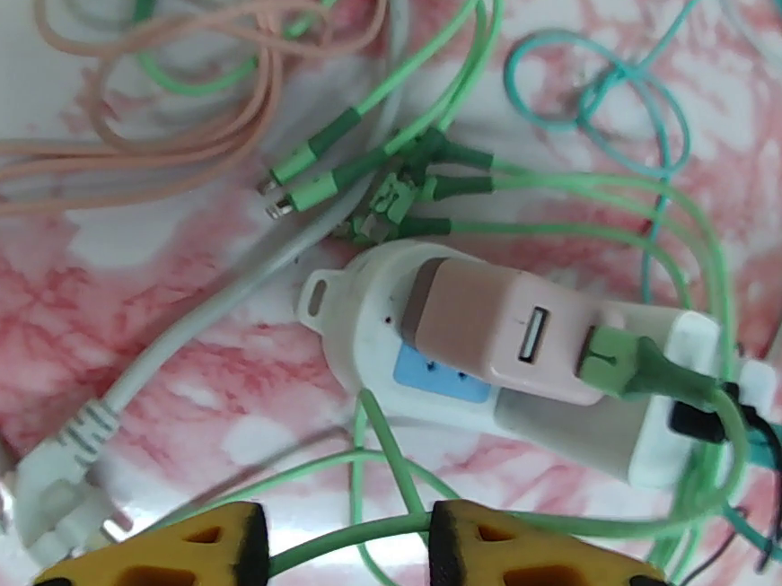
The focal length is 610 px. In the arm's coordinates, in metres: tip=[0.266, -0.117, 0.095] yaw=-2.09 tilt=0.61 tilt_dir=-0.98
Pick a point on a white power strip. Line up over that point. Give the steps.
White power strip: pixel (355, 308)
Where the gripper would land: (223, 394)
Offset right in the image ≈ 0.032 m
Offset up in the image ≈ 0.029 m
Image right, in the arm's axes = (cos(yaw), sin(yaw)) = (cos(-2.09), sin(-2.09)) = (-0.496, -0.868)
Image up, in the arm's axes = (-sin(yaw), cos(yaw)) = (0.868, -0.496)
Move = offset right × image right + offset up × image up = 0.032 × (-0.496, -0.868) + 0.029 × (0.868, -0.496) = (0.009, -0.042) m
Target = tip + move = (0.266, -0.117) + (0.009, -0.042) = (0.275, -0.159) m
Distance to move = √(0.009² + (-0.042)²) = 0.043 m
Lined up before moving (within 0.02 m)? 0.043 ≥ 0.02, so no
